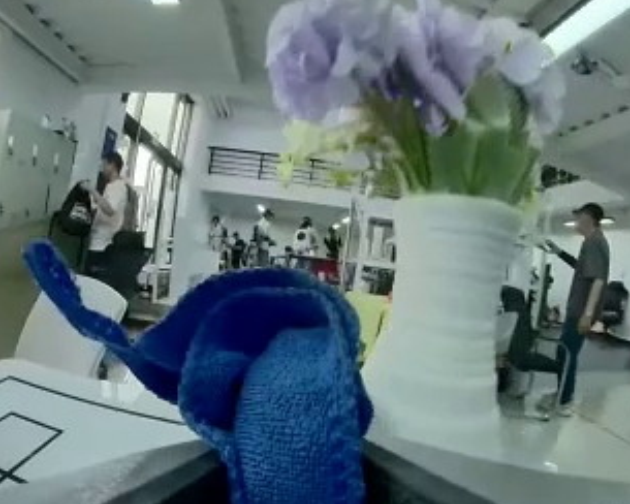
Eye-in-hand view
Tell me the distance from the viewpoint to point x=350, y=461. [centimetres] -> Roughly 6.1 centimetres.
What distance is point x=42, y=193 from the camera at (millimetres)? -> Roughly 2171 millimetres.
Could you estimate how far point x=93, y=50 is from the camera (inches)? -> Roughly 102.2 inches.
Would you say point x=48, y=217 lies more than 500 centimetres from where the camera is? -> No.
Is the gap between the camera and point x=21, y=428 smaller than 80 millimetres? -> No.
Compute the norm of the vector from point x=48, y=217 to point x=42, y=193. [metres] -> Roughly 0.239 metres.
